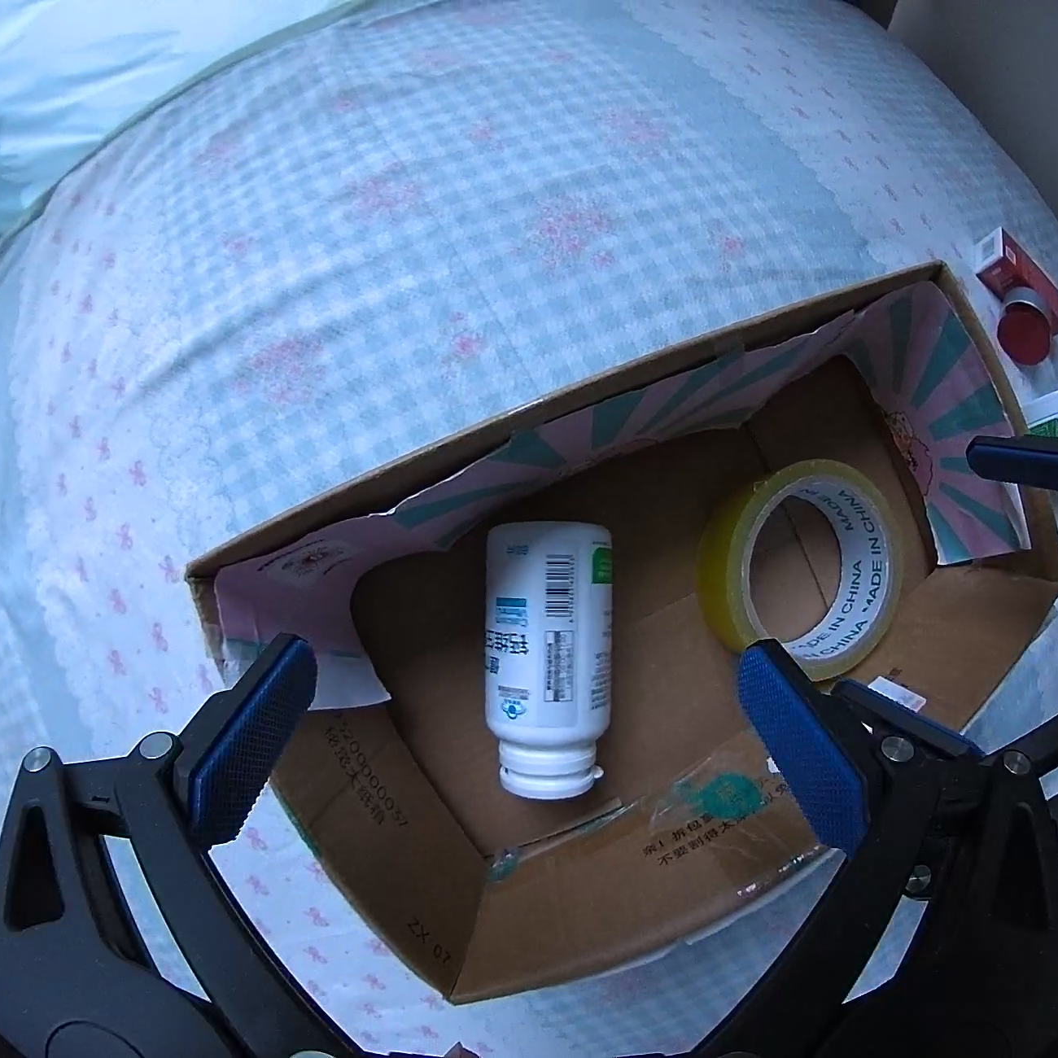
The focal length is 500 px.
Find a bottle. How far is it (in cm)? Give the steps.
Pixel: (549, 570)
Opposite edges: (485, 660), (609, 661)
Span in the image = √((609 - 485)² + (661 - 660)²) = 124 px
Real span ≈ 4.6 cm
Distance = focal length · real span / span in the image = 500 · 4.6 / 124 = 18.5 cm
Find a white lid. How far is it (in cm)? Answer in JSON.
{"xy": [558, 773], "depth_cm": 16.8}
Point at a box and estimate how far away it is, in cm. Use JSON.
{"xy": [490, 890], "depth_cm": 16.8}
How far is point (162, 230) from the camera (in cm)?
24.1
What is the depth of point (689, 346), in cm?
13.6
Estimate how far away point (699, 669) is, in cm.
21.4
